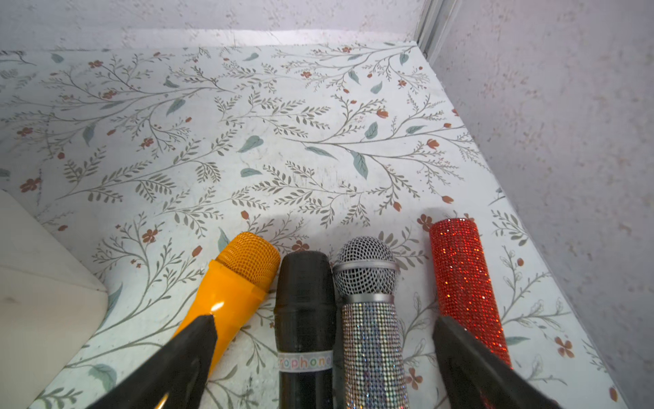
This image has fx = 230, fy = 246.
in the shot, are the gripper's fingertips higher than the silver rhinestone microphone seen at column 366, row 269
No.
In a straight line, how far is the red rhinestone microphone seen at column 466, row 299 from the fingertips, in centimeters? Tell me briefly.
Estimated at 12.8 cm.
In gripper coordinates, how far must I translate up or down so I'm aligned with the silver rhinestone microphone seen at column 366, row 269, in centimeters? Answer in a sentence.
The gripper should go 2.5 cm down.
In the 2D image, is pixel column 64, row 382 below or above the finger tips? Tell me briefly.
In the 2D image, pixel column 64, row 382 is below the finger tips.
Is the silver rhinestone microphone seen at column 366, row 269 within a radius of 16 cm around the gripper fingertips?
Yes.
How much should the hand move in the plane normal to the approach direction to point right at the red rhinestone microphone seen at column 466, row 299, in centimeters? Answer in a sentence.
Move 10.4 cm right and 4.8 cm down.
